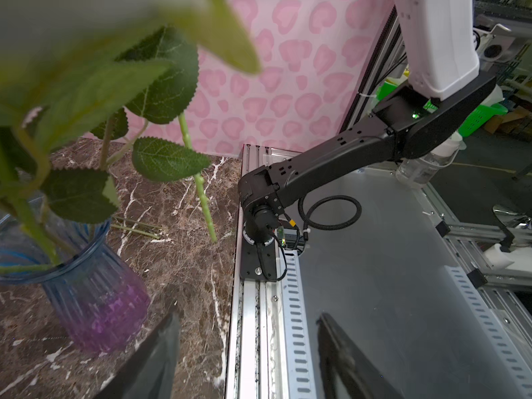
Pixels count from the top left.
Prompt: Is the green stem at 18,268 located at the right of the gripper, in this picture? Format: JSON
Response: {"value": false}

Prompt: Check: the vase at 96,294 lies to the left of the end effector? Format: JSON
Response: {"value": true}

Prompt: Question for the scene: gripper goes 7 centimetres ahead in its facing direction — is the vase at 96,294 still beyond it? Format: JSON
Response: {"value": true}

Prompt: Is the green stem at 18,268 still farther away than 11 centimetres along the line the tool tip is pointing? Format: JSON
Response: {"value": false}

